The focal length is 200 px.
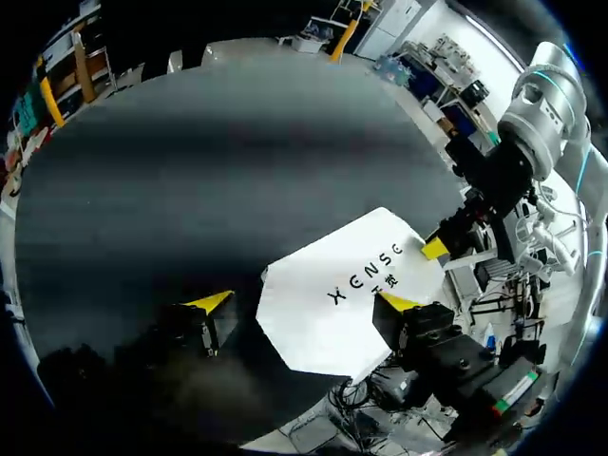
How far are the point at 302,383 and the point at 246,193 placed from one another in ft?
0.860

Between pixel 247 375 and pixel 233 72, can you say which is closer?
pixel 247 375

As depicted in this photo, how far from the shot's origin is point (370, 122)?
0.439 metres

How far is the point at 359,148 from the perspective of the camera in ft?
1.238

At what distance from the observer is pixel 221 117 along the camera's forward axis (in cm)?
28.9

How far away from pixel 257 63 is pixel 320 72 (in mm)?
187

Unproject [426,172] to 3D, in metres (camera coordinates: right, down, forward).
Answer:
(0.323, -0.136, 0.456)

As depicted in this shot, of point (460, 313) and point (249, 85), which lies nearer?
point (249, 85)

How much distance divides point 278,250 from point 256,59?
51.1 centimetres

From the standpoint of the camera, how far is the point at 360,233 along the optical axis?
0.882 feet

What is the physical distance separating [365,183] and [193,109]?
341 millimetres

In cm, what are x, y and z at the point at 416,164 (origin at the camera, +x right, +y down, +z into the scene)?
(28.8, -15.1, 44.8)

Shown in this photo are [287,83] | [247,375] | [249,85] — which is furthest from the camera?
[287,83]

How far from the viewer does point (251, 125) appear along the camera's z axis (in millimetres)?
302

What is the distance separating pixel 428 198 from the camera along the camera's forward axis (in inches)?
16.39

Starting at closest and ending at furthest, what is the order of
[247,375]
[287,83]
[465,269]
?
1. [247,375]
2. [287,83]
3. [465,269]

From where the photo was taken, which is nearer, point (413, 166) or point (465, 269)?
point (413, 166)

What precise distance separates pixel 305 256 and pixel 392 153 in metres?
0.344

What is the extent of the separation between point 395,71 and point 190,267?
3.968 meters

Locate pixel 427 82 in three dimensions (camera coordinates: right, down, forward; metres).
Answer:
(2.479, -2.855, 2.734)

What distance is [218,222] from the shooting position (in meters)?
0.231

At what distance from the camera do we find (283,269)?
21.8cm

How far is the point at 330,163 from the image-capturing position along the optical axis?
0.330 m
